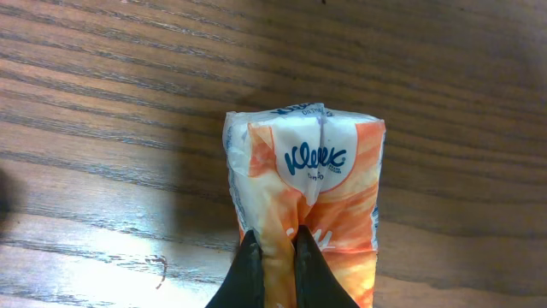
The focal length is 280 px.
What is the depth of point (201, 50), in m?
0.10
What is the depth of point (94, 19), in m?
0.09
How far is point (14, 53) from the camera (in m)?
0.09
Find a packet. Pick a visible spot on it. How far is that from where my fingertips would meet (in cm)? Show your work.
Where the fingertips would meet: pixel (270, 254), depth ≈ 9.5 cm
Packet: pixel (304, 148), depth ≈ 8.1 cm
Forward = object depth − fingertip depth = 8.1 − 9.5 = -1.4 cm
Right of the fingertips ≈ 1.0 cm
Down from the fingertips ≈ -3.6 cm
Distance = √(forward² + right² + down²) = √((-1.4)² + 1.0² + (-3.6)²) = 4.0 cm
